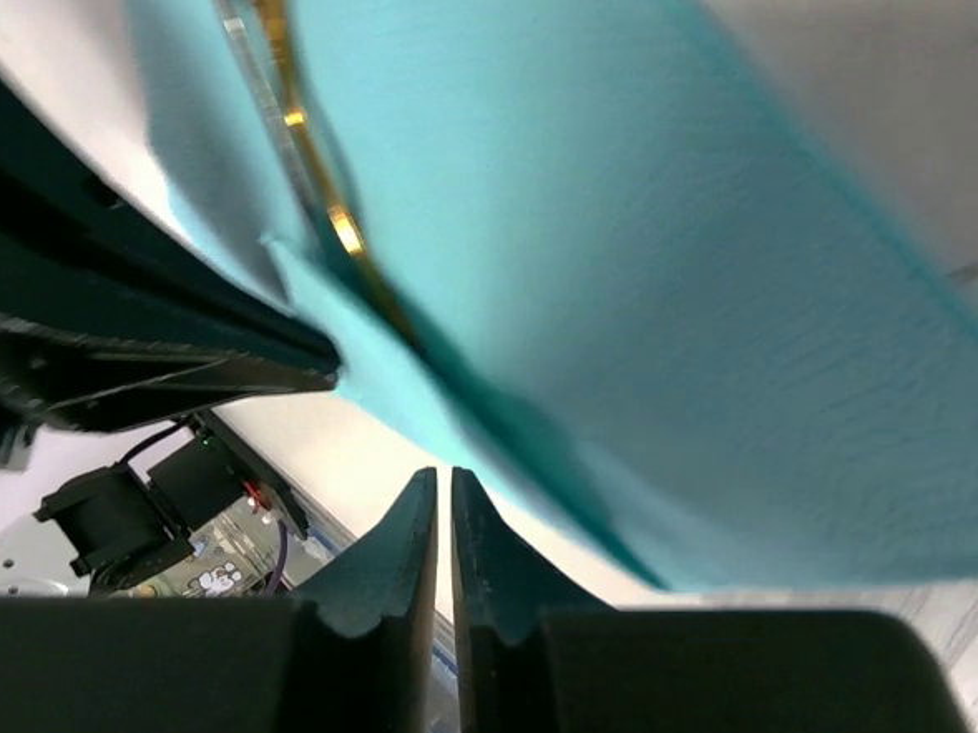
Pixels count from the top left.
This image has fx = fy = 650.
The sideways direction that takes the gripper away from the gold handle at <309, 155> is right.
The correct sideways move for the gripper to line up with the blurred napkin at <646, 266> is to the right.
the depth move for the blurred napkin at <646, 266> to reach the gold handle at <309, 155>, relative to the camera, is farther
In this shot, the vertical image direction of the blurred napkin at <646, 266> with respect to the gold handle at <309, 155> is down.
